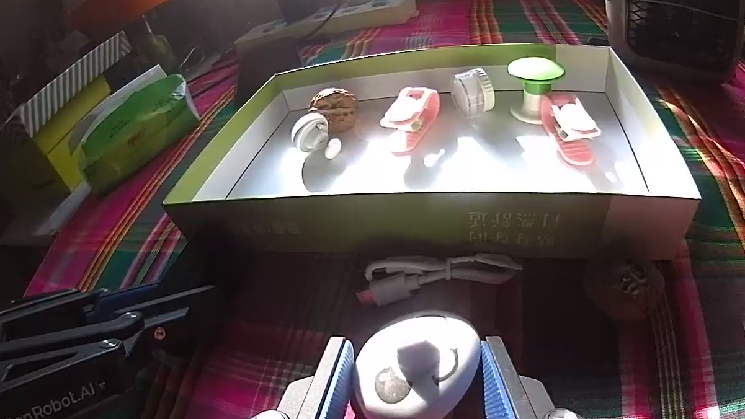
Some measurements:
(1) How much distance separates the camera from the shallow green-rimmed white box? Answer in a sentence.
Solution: The depth of the shallow green-rimmed white box is 22.8 centimetres.
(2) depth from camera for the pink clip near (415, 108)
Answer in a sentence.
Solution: From the viewpoint of this photo, the pink clip near (415, 108) is 20.1 centimetres away.
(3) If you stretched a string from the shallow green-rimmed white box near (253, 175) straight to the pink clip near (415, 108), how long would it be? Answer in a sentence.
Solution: The distance from the shallow green-rimmed white box near (253, 175) to the pink clip near (415, 108) is 11.1 centimetres.
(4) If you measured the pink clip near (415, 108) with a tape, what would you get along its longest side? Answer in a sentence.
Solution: The real-world length of the pink clip near (415, 108) comes to approximately 4.2 centimetres.
